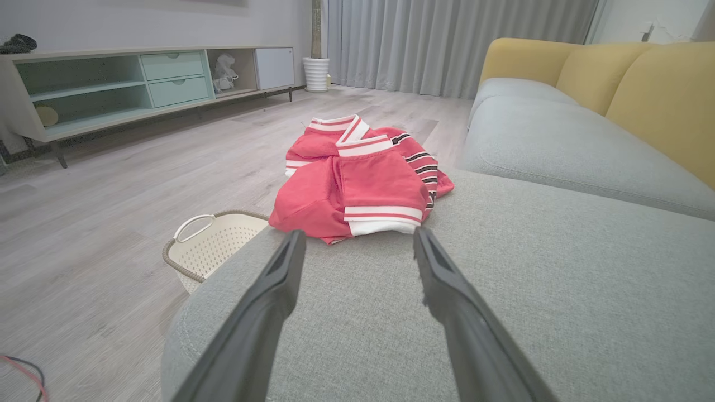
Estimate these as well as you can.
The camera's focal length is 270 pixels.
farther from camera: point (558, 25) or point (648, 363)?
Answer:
point (558, 25)
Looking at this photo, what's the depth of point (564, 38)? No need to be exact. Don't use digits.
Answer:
two hundred eighty-five centimetres
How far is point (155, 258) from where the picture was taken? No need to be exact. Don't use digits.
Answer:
eighty centimetres
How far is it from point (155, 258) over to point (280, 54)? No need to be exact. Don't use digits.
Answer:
two hundred twenty-six centimetres
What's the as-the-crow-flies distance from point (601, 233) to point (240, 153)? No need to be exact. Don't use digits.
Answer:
one hundred fifty-seven centimetres
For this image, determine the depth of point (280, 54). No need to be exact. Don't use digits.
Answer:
two hundred forty-two centimetres
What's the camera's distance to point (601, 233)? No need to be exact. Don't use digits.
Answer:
thirty-two centimetres
